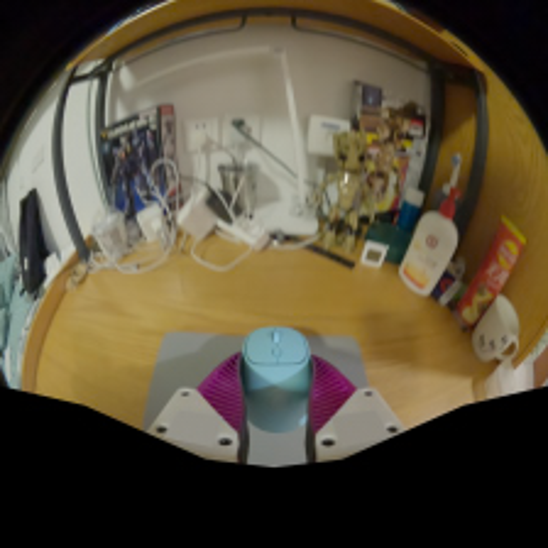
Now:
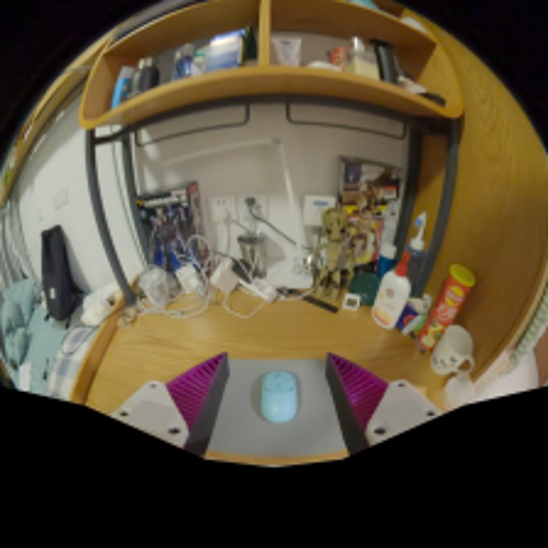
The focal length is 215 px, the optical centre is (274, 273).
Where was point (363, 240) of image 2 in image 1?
[383, 181]
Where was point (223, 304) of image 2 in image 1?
[192, 252]
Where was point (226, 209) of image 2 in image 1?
[206, 134]
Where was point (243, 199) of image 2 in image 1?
[229, 121]
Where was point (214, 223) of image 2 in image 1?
[189, 153]
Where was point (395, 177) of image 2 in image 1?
[420, 112]
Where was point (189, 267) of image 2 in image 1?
[154, 208]
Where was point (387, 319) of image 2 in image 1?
[424, 280]
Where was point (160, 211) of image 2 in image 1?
[124, 140]
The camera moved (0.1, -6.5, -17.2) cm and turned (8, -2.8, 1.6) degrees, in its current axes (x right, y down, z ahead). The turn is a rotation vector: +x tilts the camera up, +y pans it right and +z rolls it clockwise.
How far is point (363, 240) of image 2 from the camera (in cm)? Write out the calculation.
Same point in image 1: (383, 181)
Lens distortion: too large to triangulate
Depth by eye ≈ 60.3 cm
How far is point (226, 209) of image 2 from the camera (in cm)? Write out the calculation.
Same point in image 1: (206, 134)
Lens distortion: too large to triangulate
Depth by eye ≈ 61.6 cm
